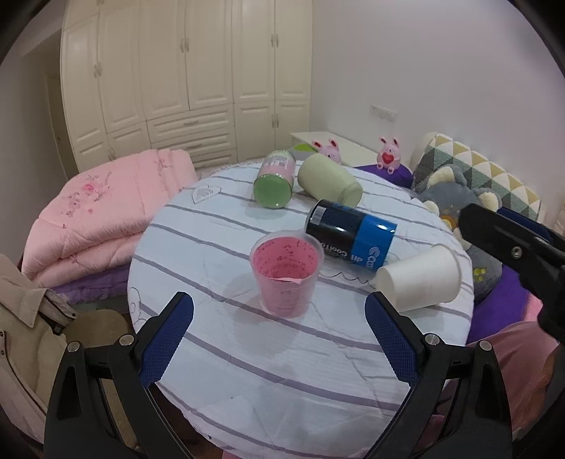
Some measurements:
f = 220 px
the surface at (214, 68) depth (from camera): 139.7 centimeters
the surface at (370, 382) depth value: 14.9 centimeters
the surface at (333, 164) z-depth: 36.1 centimeters
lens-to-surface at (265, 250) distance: 21.3 centimeters
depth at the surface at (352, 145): 151.1 centimeters
